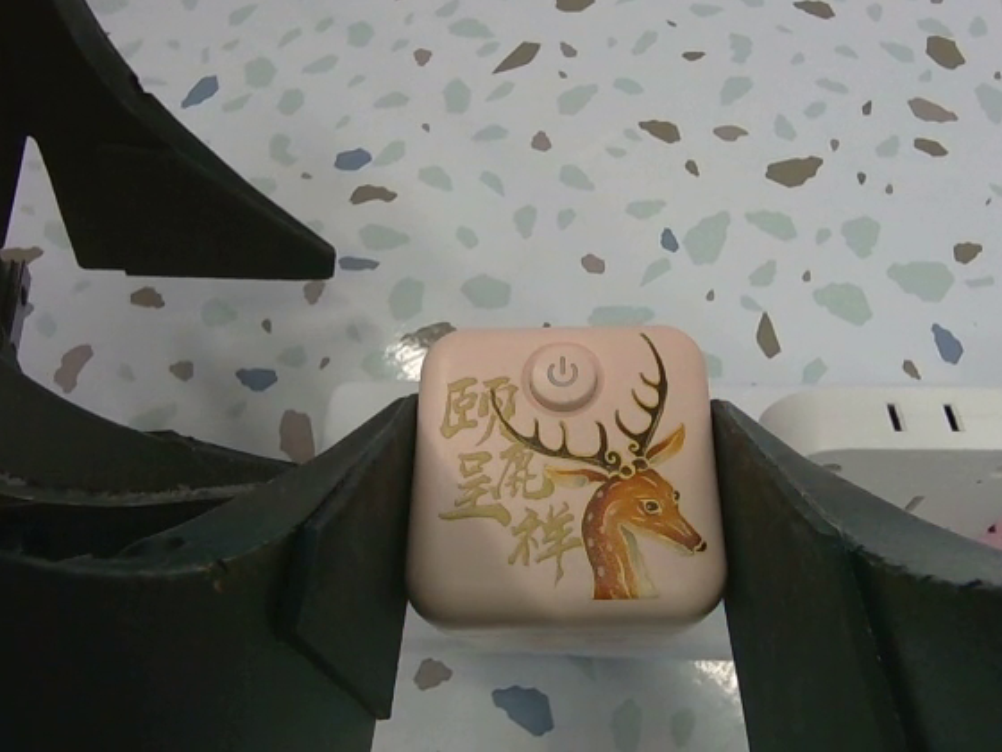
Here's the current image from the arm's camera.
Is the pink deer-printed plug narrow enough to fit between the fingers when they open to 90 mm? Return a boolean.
true
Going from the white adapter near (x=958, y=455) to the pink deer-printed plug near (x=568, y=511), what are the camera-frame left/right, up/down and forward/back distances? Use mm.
85 mm to the left, 4 mm down, 29 mm back
